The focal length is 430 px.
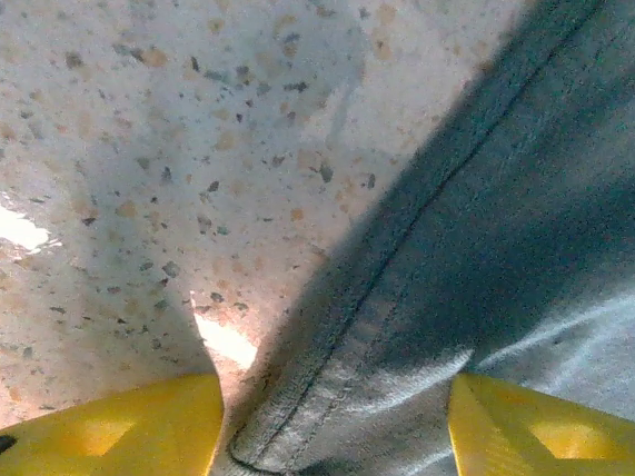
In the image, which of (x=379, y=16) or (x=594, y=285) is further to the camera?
(x=594, y=285)

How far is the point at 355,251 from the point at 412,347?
0.02m

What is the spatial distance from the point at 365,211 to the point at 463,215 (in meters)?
0.02

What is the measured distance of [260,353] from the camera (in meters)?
0.09

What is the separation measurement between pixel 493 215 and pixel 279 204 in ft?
0.13

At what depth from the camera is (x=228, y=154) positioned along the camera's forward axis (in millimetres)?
70

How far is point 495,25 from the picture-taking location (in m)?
0.07

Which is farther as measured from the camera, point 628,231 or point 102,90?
point 628,231

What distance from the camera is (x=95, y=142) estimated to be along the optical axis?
66mm

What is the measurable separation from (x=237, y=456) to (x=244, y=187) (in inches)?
2.54

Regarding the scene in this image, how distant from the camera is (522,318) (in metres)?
0.09

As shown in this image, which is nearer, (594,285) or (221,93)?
(221,93)

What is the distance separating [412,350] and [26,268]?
0.234ft

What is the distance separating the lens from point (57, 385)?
0.09 m

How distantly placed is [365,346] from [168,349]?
0.126ft

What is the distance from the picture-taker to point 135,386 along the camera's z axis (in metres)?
0.09

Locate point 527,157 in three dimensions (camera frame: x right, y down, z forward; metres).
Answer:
(0.036, -0.014, 0.074)

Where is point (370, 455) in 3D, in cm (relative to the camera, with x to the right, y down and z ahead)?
(1.3, 5.1, 10.2)

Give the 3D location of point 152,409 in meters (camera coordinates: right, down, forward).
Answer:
(-0.027, 0.029, 0.073)

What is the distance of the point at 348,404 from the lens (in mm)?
89

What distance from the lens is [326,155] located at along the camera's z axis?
0.07 m
